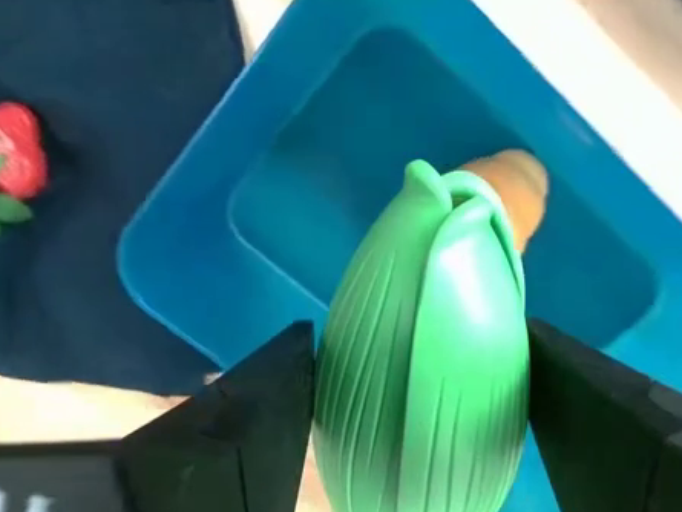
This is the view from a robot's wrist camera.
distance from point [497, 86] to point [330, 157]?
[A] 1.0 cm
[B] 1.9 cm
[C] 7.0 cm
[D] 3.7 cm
C

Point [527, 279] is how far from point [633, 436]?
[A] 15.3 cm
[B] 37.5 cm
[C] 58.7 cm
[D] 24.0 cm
A

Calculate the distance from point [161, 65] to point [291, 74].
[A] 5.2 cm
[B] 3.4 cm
A

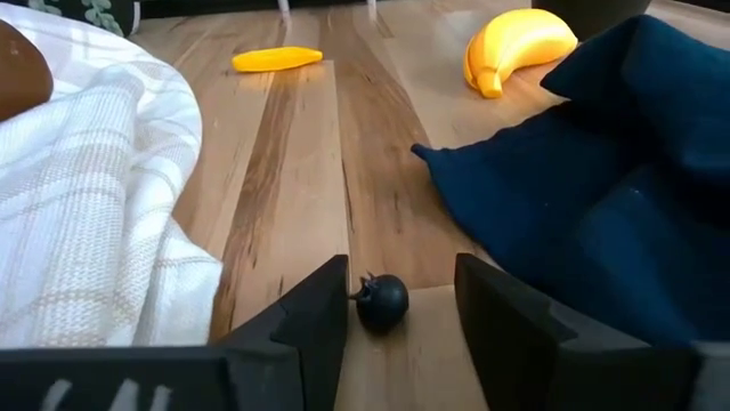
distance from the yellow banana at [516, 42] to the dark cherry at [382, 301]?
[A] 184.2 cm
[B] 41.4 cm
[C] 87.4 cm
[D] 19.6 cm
D

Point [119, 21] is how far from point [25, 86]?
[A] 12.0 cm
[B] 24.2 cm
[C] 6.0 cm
B

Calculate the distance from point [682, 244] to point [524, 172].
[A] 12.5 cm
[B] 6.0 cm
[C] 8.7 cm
B

